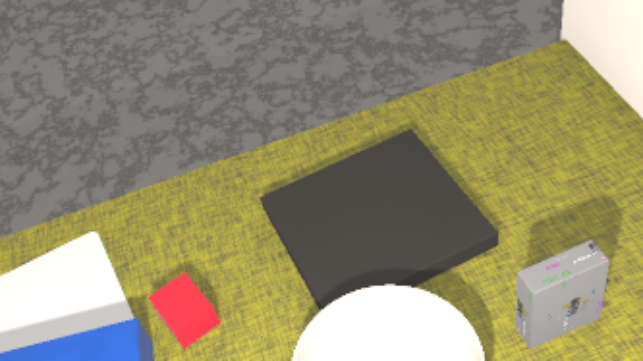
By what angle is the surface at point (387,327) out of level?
47°
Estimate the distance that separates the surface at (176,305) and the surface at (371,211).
219 mm
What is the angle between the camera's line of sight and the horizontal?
47°
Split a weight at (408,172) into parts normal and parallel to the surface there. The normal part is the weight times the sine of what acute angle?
90°
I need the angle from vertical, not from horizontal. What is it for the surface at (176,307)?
90°
